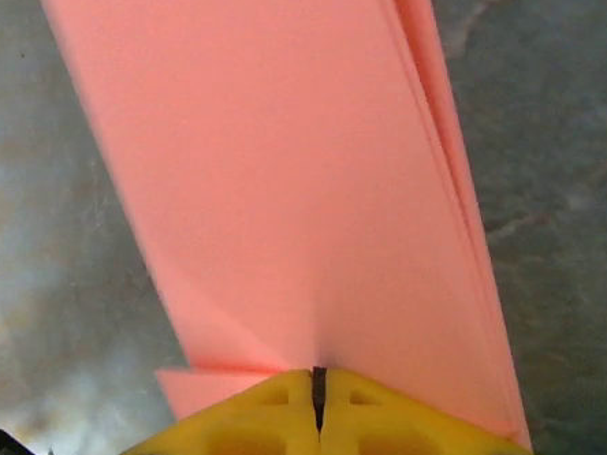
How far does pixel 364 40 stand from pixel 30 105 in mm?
189

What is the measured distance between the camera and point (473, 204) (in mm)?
59

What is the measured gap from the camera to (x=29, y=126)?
0.733ft

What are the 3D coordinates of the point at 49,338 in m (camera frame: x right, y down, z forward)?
(-0.170, 0.074, 0.368)

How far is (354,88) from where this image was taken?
2.58 inches

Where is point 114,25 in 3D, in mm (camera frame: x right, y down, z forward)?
(-40, -43, 112)

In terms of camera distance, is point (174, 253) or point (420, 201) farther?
point (174, 253)

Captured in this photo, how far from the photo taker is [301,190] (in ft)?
0.27

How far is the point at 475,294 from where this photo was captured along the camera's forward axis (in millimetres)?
63

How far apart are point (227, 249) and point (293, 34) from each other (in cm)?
4.9

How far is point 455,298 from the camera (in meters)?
0.07

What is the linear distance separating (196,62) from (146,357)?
128mm

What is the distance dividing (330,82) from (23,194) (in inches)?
10.36

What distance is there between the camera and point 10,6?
0.19 meters

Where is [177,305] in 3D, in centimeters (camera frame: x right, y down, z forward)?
(-3.2, 2.0, 13.8)

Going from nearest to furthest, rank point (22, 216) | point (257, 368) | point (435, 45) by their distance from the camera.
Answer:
1. point (435, 45)
2. point (257, 368)
3. point (22, 216)

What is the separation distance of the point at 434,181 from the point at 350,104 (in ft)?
0.05

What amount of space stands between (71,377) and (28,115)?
0.618 feet

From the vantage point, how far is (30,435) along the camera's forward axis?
699mm

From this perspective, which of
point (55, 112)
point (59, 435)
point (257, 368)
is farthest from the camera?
point (59, 435)

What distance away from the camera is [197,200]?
0.358ft

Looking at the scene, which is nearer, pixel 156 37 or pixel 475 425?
pixel 475 425

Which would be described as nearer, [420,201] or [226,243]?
[420,201]
